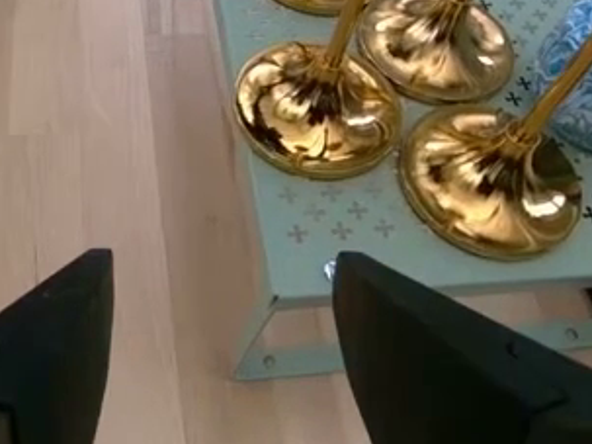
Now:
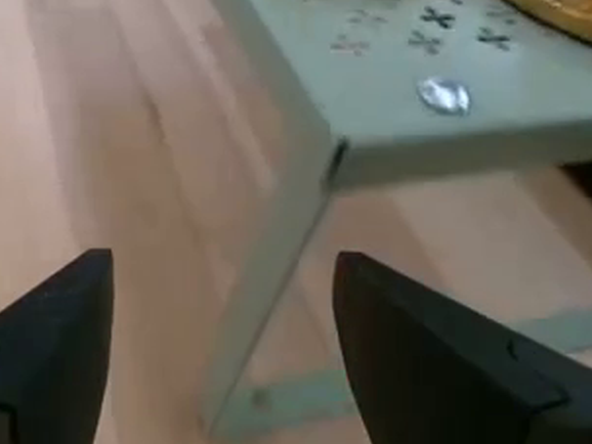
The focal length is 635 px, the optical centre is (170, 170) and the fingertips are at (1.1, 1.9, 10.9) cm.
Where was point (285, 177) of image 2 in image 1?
[254, 295]
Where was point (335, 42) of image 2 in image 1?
[290, 230]
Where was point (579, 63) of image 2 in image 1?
[434, 246]
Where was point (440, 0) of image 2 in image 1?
[365, 195]
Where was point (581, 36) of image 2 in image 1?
[436, 230]
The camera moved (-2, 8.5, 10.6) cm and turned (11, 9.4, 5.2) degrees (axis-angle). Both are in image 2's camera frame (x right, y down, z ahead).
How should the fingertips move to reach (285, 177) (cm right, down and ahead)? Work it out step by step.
Same point in image 1: (254, 295)
Lens distortion: small
With the camera's turn undone = (254, 295) rotated by (-11, -9.4, -5.2) degrees = (168, 422)
Parallax in y = 422 - 177 = 245 px
Pixels from centre = 422 - 170 = 252 px
Depth = (focal length * move down - pixels from centre * move ahead) / parallax = (635 * 8.5 - 252 * 10.6) / 245 = (5397.5 - 2671.2) / 245 = 2726.3 / 245 = 11.1 cm
Right of the camera = (x - centre x) * depth / focal length = (285 - 170) * 11.1 / 635 = 2.0 cm
Down from the camera = (y - centre y) * depth / focal length = (177 - 170) * 11.1 / 635 = 0.1 cm
Offset = (right, down, depth) - fingertips = (2.0, 0.1, 11.1) - (1.1, 1.9, 10.9) = (0.9, -1.8, 0.2) cm
Between the fingers? maybe
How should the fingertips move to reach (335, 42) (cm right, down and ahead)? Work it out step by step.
Same point in image 1: (290, 230)
Lens distortion: small
With the camera's turn undone = (290, 230) rotated by (-11, -9.4, -5.2) degrees = (197, 348)
Parallax in y = 348 - 42 = 306 px
Pixels from centre = 348 - 170 = 178 px
Depth = (focal length * move down - pixels from centre * move ahead) / parallax = (635 * 8.5 - 178 * 10.6) / 306 = (5397.5 - 1886.8) / 306 = 3510.7 / 306 = 11.5 cm
Right of the camera = (x - centre x) * depth / focal length = (335 - 170) * 11.5 / 635 = 3.0 cm
Down from the camera = (y - centre y) * depth / focal length = (42 - 170) * 11.5 / 635 = -2.3 cm
Offset = (right, down, depth) - fingertips = (3.0, -2.3, 11.5) - (1.1, 1.9, 10.9) = (1.9, -4.2, 0.6) cm
Between the fingers? no
